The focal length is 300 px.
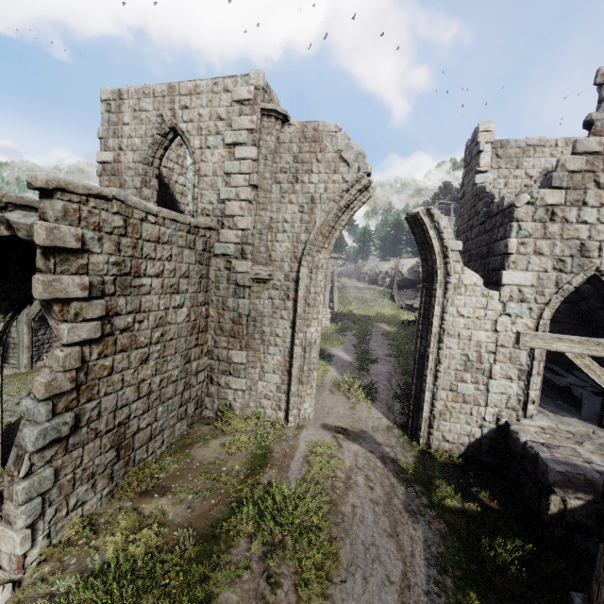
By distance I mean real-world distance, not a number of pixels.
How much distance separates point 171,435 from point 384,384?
8.19 metres

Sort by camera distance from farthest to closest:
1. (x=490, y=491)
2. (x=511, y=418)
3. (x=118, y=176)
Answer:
(x=118, y=176), (x=511, y=418), (x=490, y=491)

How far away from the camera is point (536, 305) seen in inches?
309

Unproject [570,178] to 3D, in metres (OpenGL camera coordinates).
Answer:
(6.69, 3.07, -7.53)

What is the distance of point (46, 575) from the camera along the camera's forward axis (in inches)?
200

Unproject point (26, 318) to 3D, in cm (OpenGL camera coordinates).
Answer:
(-1340, -80, -1471)

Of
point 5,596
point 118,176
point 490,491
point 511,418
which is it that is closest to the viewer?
point 5,596

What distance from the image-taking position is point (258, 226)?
937 centimetres

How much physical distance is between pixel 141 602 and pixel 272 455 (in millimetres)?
3841

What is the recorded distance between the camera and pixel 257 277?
30.8ft

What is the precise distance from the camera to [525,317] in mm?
7934

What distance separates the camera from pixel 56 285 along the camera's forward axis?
16.5ft

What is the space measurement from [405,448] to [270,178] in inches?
350

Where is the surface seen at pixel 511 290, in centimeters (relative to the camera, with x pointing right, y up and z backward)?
(554, 31, -797)

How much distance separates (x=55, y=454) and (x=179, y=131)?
9.21m

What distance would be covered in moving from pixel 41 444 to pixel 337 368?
1060cm

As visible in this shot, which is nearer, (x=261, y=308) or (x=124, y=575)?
(x=124, y=575)

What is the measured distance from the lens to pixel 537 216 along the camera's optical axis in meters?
7.74

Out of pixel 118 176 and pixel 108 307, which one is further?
pixel 118 176

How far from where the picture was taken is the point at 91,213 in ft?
18.4

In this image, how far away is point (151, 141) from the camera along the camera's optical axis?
987 centimetres

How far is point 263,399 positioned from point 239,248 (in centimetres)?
493
